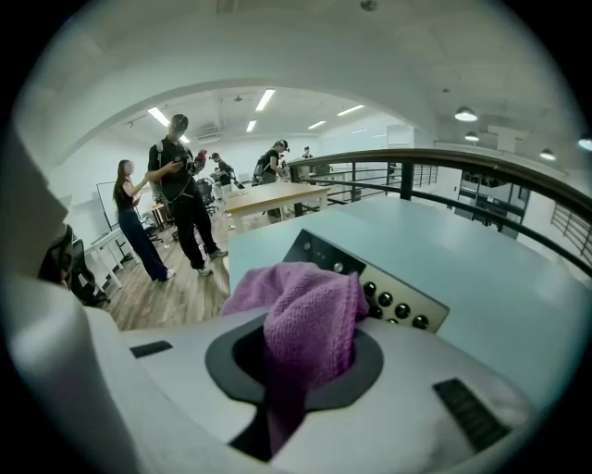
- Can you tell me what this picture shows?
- A wrist or gripper camera looks out over a purple cloth and a pale table in a bright room with a wooden floor, where several people are standing in the background.
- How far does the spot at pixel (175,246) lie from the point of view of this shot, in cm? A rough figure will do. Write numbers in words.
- Two hundred twenty-six centimetres.
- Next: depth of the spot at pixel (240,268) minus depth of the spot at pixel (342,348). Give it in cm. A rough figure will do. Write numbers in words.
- Twenty-three centimetres.
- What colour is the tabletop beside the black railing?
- The tabletop is a pale blue-green.
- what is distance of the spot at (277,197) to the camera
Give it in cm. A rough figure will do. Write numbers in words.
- Ninety-six centimetres.
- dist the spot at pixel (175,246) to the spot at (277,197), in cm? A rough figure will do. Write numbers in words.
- Two hundred sixty-nine centimetres.
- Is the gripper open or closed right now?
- Closed, holding something
